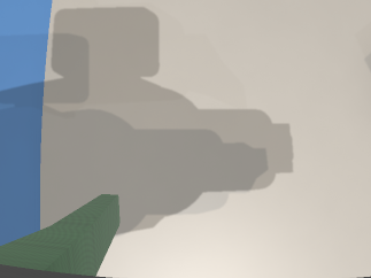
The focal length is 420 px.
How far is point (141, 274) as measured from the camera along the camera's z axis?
229 mm

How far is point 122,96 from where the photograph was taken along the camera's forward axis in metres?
0.24

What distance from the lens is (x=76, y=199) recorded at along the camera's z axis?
232 millimetres

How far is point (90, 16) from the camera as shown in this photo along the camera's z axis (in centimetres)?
24.8

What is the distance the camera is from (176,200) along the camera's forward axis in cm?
23.7

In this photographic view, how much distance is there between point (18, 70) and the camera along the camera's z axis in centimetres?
24.1

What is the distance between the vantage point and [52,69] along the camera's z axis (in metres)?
0.24
